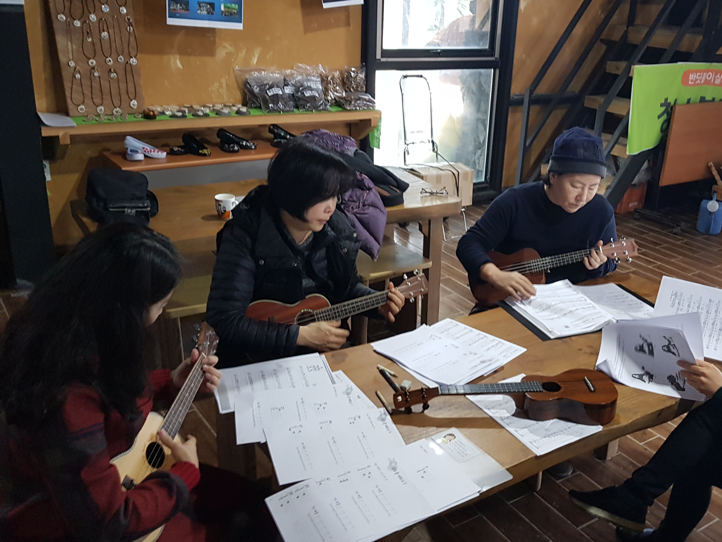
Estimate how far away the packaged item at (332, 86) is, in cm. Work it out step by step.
Edge pixels: (327, 68), (334, 102)
Physical size ≈ 23.1 cm
Size in the image = √((334 − 327)² + (102 − 68)²) = 35 px
Focal length ≈ 740 px
Distance = focal length × physical size / size in the image = 740 × 23.1 / 35 = 488.4 cm
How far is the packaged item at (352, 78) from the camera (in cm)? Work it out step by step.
Edge pixels: (362, 64), (361, 92)
Physical size ≈ 18.6 cm
Size in the image = √((362 − 361)² + (92 − 64)²) = 28 px
Distance = focal length × physical size / size in the image = 740 × 18.6 / 28 = 491.6 cm
